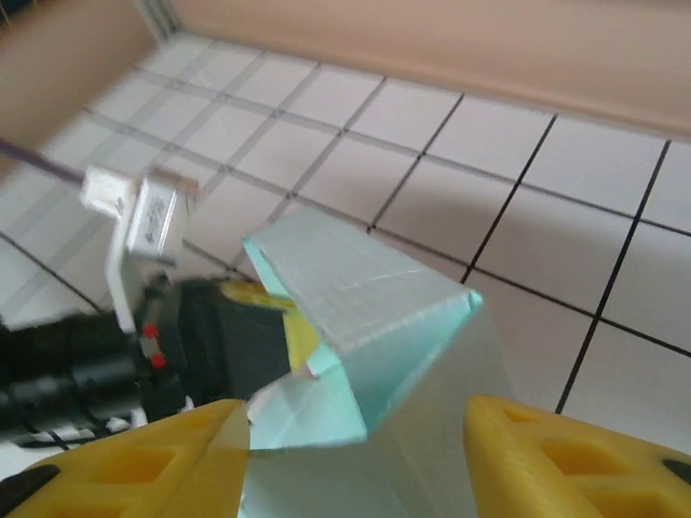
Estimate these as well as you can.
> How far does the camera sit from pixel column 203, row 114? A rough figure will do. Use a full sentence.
From the lens, pixel column 203, row 114 is about 0.55 meters away.
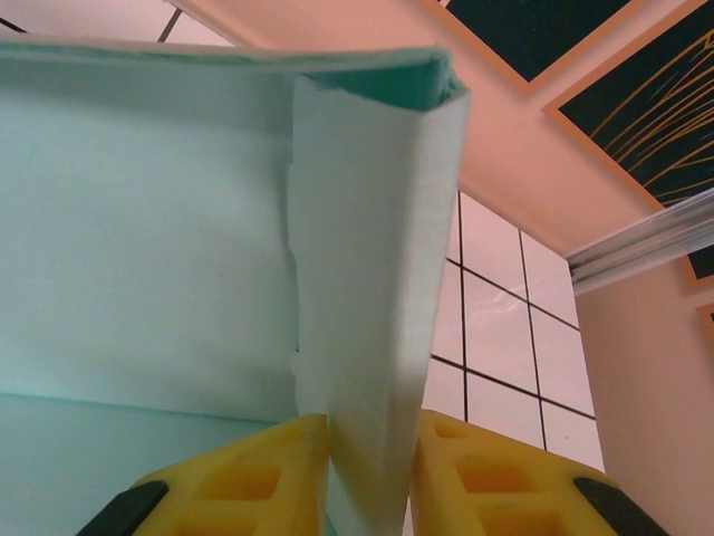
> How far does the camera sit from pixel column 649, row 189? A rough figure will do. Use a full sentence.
From the lens, pixel column 649, row 189 is about 0.48 meters away.
